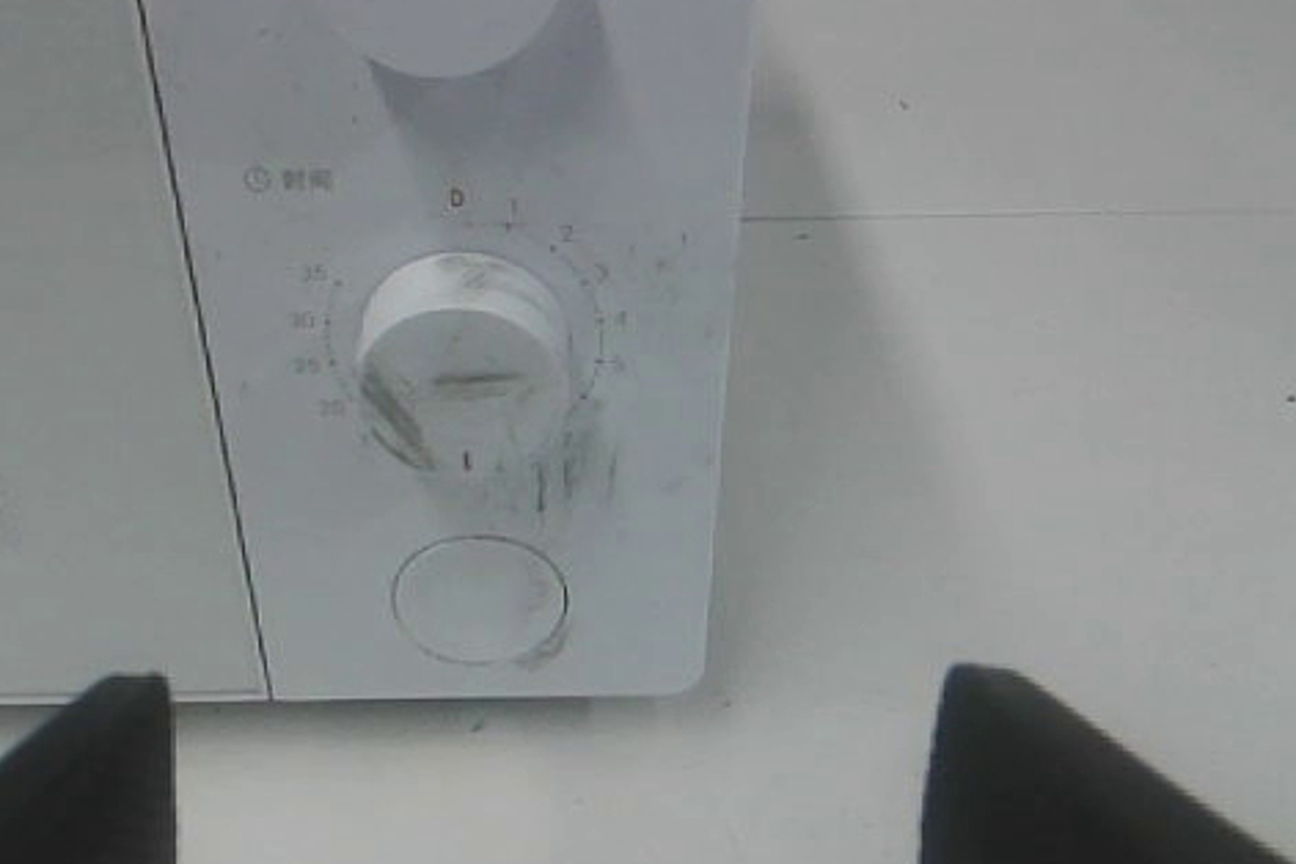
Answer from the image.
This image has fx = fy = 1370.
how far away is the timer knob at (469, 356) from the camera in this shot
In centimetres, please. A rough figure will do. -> 23 centimetres
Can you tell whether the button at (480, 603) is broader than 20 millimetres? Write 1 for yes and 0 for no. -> 1
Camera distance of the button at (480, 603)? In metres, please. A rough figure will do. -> 0.28 metres
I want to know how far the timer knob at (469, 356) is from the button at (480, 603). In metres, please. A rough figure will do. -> 0.07 metres
